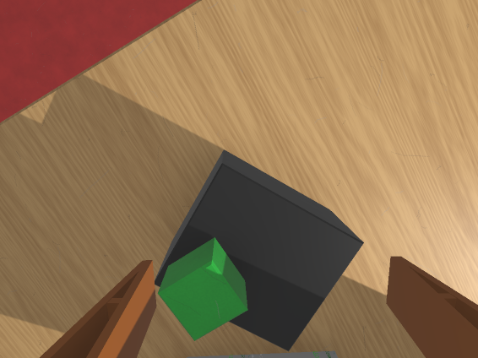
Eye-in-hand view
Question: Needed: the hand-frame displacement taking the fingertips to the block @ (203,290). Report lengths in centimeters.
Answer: Left 2.5cm, down 2.3cm, forward 3.2cm

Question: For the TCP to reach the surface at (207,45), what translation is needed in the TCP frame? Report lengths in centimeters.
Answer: Left 3.0cm, up 9.0cm, forward 12.3cm

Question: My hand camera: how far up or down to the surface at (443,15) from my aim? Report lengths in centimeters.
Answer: Up 10.8cm

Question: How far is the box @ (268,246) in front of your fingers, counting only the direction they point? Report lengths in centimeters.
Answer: About 6.2cm

